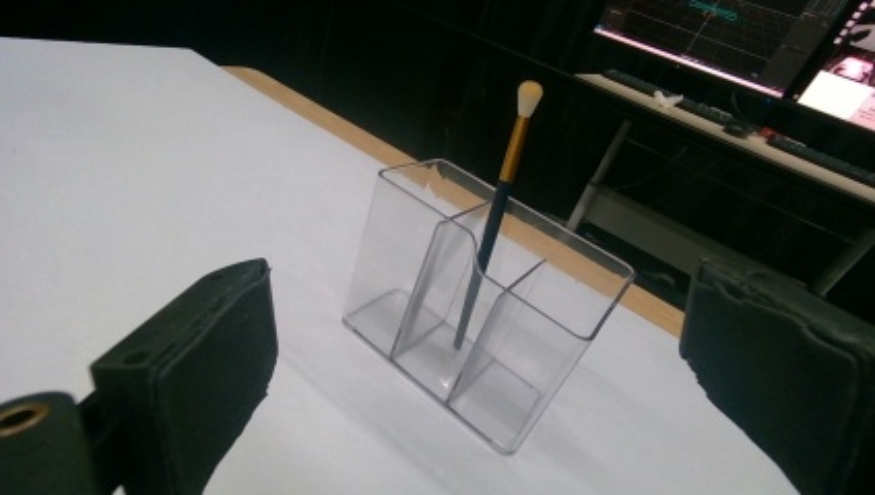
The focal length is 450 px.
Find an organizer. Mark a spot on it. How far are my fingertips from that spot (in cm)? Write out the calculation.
Where the fingertips would meet: at (472, 273), depth ≈ 11.2 cm
Organizer: at (413, 279), depth ≈ 23.3 cm
Forward = object depth - fingertip depth = 23.3 - 11.2 = 12.1 cm
Right of the fingertips ≈ -2.1 cm
Down from the fingertips ≈ 1.0 cm
Total distance = √(forward² + right² + down²) = √(12.1² + (-2.1)² + 1.0²) = 12.3 cm
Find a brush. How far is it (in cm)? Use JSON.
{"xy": [502, 194], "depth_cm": 24.8}
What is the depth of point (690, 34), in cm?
136.7
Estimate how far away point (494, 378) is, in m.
0.220
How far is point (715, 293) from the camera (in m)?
0.079
